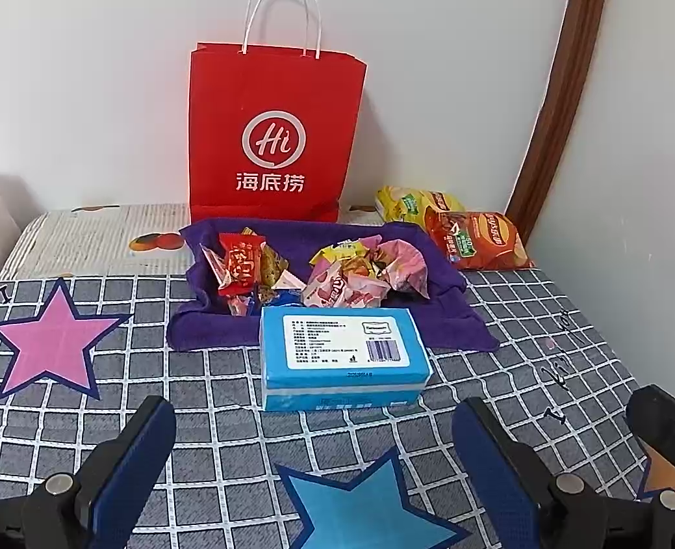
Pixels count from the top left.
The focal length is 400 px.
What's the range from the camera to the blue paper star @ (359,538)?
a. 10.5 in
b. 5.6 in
a.
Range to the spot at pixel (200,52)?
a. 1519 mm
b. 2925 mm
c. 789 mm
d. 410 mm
d.
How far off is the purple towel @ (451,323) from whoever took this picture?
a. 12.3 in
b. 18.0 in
b.
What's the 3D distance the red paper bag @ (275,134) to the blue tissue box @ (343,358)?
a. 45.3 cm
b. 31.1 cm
b.
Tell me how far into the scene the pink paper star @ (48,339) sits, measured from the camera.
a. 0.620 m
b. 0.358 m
b.
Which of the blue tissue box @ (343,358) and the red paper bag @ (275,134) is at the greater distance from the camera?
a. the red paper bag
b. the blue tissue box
a.
